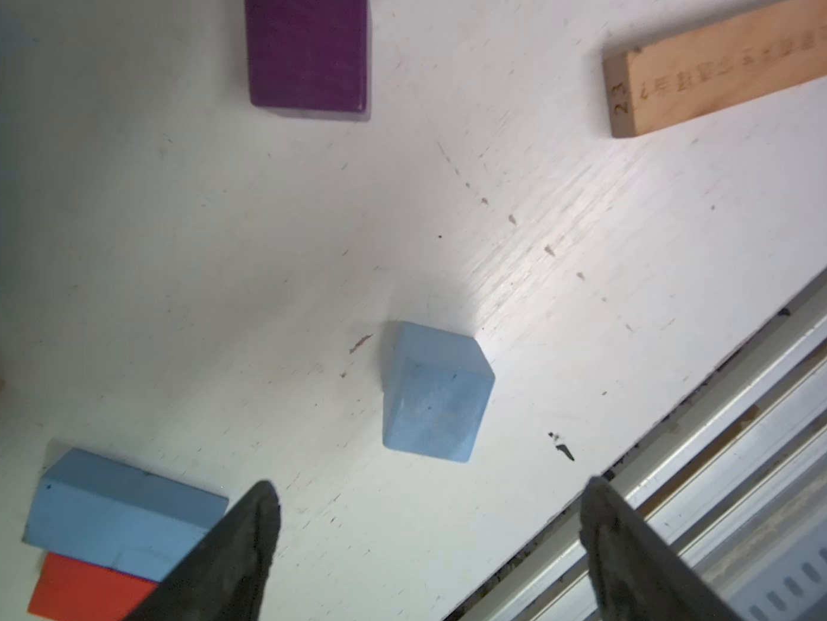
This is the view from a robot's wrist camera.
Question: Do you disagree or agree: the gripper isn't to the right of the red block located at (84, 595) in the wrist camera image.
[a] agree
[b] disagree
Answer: [b] disagree

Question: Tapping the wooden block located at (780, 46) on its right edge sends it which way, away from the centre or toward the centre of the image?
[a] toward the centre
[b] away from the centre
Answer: [a] toward the centre

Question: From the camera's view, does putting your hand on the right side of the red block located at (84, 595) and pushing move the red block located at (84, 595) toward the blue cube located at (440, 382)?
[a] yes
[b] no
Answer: [b] no

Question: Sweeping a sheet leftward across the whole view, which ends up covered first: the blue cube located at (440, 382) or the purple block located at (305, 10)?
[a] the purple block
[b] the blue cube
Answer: [b] the blue cube

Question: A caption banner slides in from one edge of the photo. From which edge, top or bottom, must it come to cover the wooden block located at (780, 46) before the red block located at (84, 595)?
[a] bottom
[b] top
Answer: [b] top

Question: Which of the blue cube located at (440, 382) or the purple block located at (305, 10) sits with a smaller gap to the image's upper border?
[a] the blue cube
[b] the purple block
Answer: [b] the purple block

